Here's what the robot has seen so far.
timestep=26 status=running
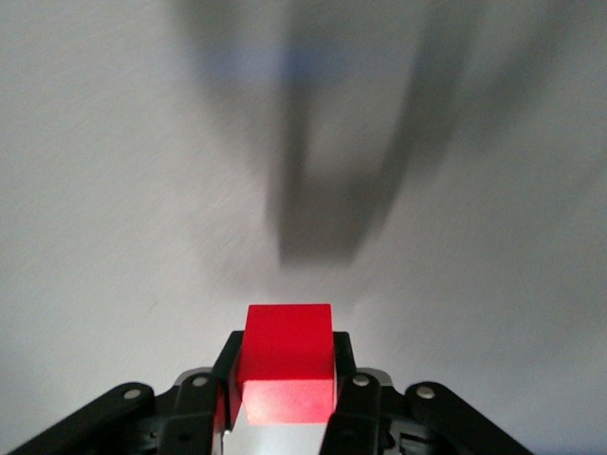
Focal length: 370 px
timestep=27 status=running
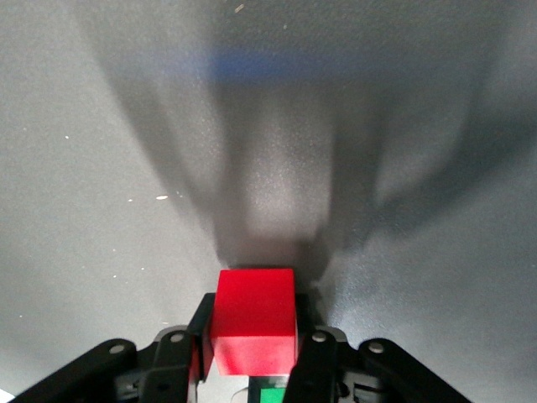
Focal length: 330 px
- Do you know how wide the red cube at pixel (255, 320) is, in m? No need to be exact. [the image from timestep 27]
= 0.03
